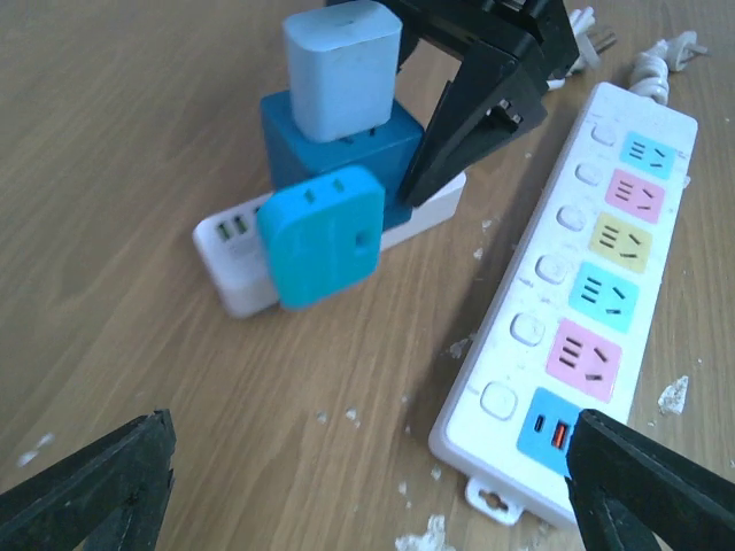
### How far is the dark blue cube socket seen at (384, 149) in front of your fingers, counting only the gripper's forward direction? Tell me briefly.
5.0 inches ahead.

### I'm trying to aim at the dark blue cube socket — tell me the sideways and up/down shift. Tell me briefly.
Approximately 0.3 inches to the right and 1.5 inches up.

